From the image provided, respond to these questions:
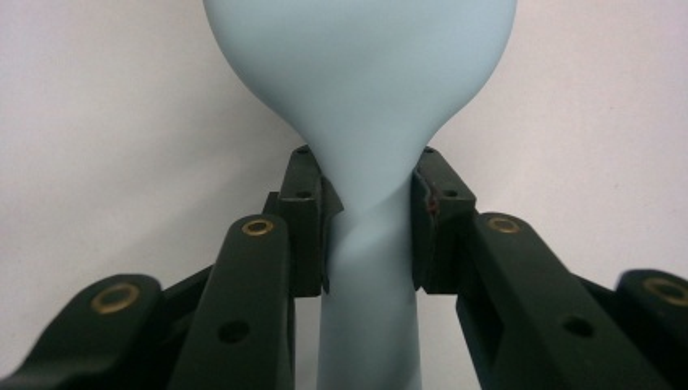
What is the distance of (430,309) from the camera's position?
5.47 inches

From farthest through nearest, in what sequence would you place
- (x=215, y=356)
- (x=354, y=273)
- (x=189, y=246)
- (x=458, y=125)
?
1. (x=458, y=125)
2. (x=189, y=246)
3. (x=354, y=273)
4. (x=215, y=356)

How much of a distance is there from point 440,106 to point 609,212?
130mm

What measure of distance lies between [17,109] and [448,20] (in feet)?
0.515

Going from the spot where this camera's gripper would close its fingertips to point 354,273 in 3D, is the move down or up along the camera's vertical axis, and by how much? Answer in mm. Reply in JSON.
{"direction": "down", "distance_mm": 24}

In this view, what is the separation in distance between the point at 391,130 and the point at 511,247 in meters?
0.035

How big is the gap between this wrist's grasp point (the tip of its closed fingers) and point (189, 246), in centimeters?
7.1

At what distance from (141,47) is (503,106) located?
0.518 ft

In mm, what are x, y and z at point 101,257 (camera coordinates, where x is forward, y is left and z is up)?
(126, 88, -22)

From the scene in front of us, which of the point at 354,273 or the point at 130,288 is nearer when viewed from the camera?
the point at 130,288

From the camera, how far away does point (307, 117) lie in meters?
0.079

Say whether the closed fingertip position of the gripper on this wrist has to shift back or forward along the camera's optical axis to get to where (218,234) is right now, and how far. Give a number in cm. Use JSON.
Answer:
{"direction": "forward", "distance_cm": 2.6}

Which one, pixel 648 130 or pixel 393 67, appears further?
pixel 648 130

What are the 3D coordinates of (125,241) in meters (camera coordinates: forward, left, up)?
(0.128, 0.080, -0.017)

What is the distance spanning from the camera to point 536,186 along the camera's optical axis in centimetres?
15.5

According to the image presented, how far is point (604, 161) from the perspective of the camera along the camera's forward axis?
0.163m

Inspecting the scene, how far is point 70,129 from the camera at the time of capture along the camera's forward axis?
0.133m

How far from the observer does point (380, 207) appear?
0.090 meters

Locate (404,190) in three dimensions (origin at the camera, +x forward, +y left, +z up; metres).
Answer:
(0.092, -0.016, 0.001)

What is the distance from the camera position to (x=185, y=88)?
14.2 cm

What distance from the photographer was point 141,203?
0.432ft

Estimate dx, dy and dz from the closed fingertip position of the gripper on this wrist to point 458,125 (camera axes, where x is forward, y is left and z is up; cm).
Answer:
(4.8, -4.6, 2.6)

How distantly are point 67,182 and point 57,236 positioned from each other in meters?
0.020

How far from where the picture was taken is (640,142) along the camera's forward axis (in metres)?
0.167

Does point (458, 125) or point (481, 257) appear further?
point (458, 125)

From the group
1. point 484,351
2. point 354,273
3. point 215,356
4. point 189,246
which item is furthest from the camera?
point 189,246

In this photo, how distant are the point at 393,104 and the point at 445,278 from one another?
41mm
